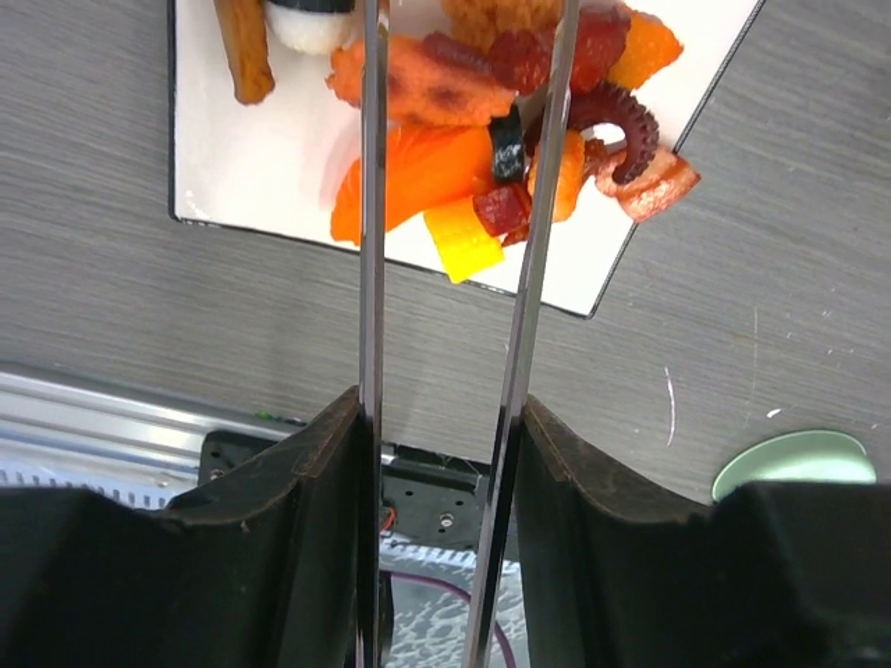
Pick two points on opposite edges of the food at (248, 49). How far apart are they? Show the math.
Physical size ≈ 1.5 cm
Edges: (225, 53), (267, 47)
Apparent size = √((267 - 225)² + (53 - 47)²) = 42 px
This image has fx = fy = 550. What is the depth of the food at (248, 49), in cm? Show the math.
Distance = focal length · physical size / apparent size = 550 · 1.5 / 42 = 19.6 cm
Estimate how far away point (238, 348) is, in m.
0.330
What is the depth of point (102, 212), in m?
0.271
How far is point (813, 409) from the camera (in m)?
0.371
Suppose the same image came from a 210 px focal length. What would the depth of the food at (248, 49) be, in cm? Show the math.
Distance = focal length · physical size / apparent size = 210 · 1.5 / 42 = 7.5 cm
